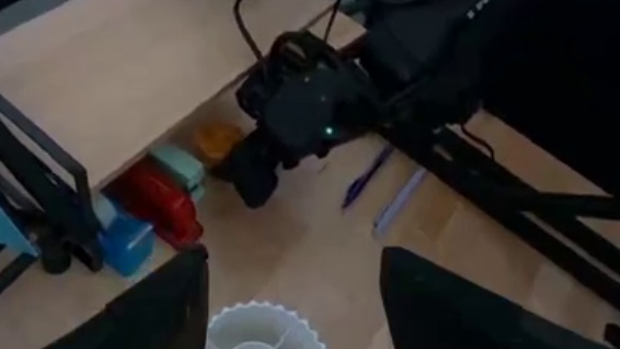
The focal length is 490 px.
From where the picture was taken, pixel (88, 328) is about 0.064 metres away.
Comparing how far pixel (310, 321) and pixel (305, 340) are from the camera, the nearer is pixel (305, 340).
From the lens, pixel (578, 257) is about 0.691 metres away.
